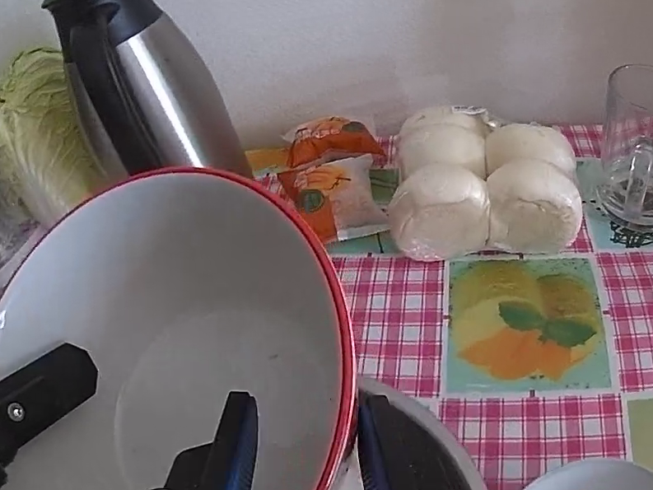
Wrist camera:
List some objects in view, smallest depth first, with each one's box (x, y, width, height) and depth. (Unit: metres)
orange snack packet: [278, 154, 109, 88], 0.413 m
orange snack packet: [285, 116, 100, 53], 0.471 m

